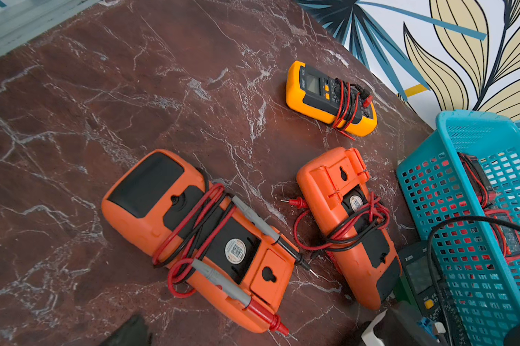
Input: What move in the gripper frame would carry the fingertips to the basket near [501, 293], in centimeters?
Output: 27.3 centimeters right, then 14.9 centimeters down, then 13.9 centimeters forward
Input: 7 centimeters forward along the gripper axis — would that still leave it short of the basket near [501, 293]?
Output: yes
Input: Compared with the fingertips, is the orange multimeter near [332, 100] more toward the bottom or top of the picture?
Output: top
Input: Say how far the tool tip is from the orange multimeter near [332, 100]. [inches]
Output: 12.0 inches
